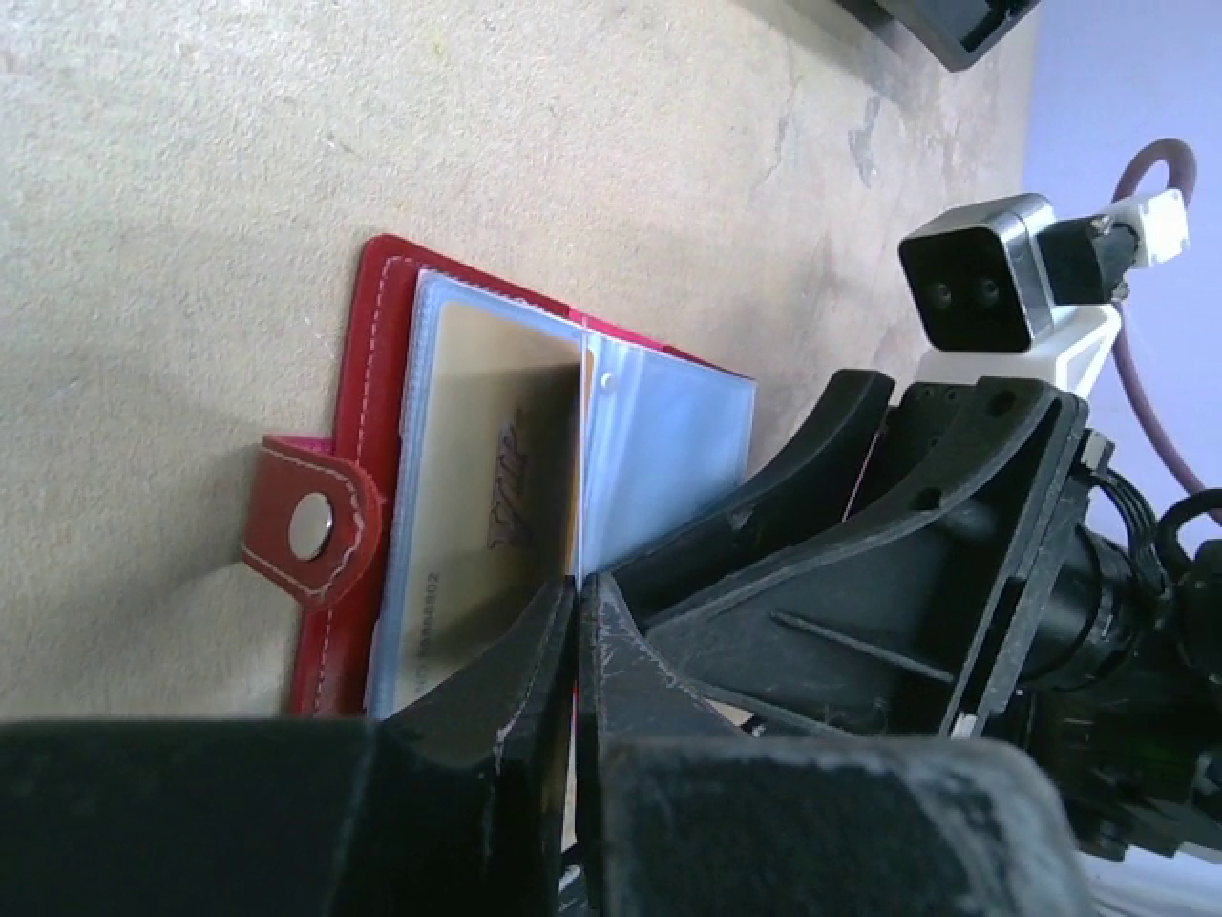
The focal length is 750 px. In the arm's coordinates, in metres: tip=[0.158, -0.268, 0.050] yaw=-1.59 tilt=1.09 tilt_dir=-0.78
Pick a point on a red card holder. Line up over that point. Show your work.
Red card holder: pixel (350, 469)
Where the gripper would land: (474, 565)
Error right in the picture ≈ -0.051 m
Error up in the picture ≈ 0.030 m
Picture right, in the arm's axes = (cos(yaw), sin(yaw)) = (cos(-1.59), sin(-1.59)) = (-0.019, -1.000)
Picture up, in the arm's axes = (-sin(yaw), cos(yaw)) = (1.000, -0.019)
Move = error right × picture right + error up × picture up = -0.051 × (-0.019, -1.000) + 0.030 × (1.000, -0.019) = (0.031, 0.050) m
New position = tip + move = (0.158, -0.268) + (0.031, 0.050) = (0.189, -0.218) m
Distance to move = √(0.031² + 0.050²) = 0.059 m
Already lined up (within 0.02 m)? 0.059 ≥ 0.02, so no
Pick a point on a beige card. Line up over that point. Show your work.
Beige card: pixel (493, 533)
Where the gripper would land: (474, 565)
Error right in the picture ≈ 0.006 m
Error up in the picture ≈ 0.006 m
Picture right, in the arm's axes = (cos(yaw), sin(yaw)) = (cos(-1.59), sin(-1.59)) = (-0.019, -1.000)
Picture up, in the arm's axes = (-sin(yaw), cos(yaw)) = (1.000, -0.019)
Move = error right × picture right + error up × picture up = 0.006 × (-0.019, -1.000) + 0.006 × (1.000, -0.019) = (0.006, -0.006) m
New position = tip + move = (0.158, -0.268) + (0.006, -0.006) = (0.164, -0.274) m
Distance to move = √(0.006² + (-0.006)²) = 0.008 m
Already lined up (within 0.02 m)? 0.008 < 0.02, so yes
